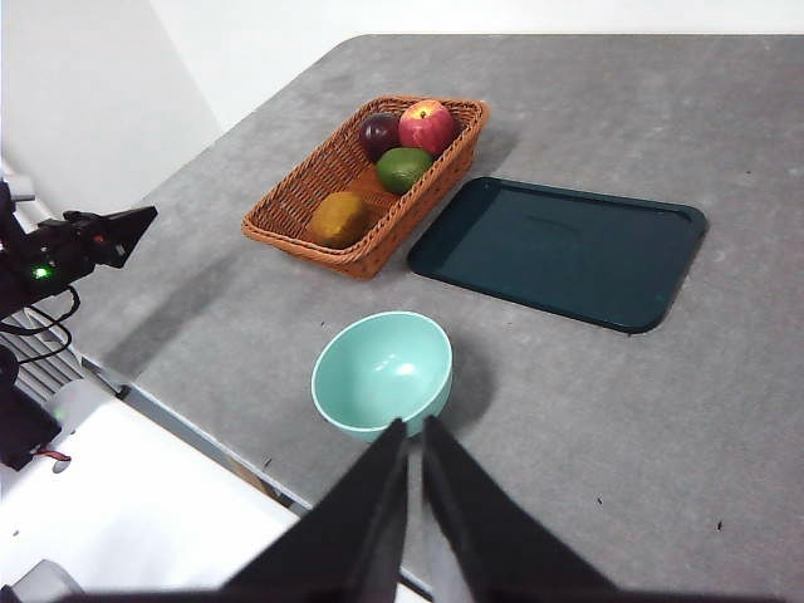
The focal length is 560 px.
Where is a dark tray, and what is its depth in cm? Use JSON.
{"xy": [604, 260], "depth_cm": 53.8}
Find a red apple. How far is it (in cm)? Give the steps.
Position in the image: (429, 128)
Endpoints: (400, 117), (456, 134)
Span in pixels = sqrt((456 - 400)^2 + (134 - 117)^2) = 59 px
True span: about 7.0 cm
Depth = focal length * true span / span in pixels = 560 * 7.0 / 59 = 66.4 cm
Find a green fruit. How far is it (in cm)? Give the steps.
Position in the image: (400, 166)
Endpoints: (382, 185), (418, 148)
Span in pixels = sqrt((418 - 382)^2 + (185 - 148)^2) = 52 px
True span: about 6.0 cm
Depth = focal length * true span / span in pixels = 560 * 6.0 / 52 = 64.6 cm
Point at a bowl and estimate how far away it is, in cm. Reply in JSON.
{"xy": [383, 369], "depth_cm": 49.9}
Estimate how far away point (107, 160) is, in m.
1.490
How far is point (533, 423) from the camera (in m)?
0.449
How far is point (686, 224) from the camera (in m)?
0.540
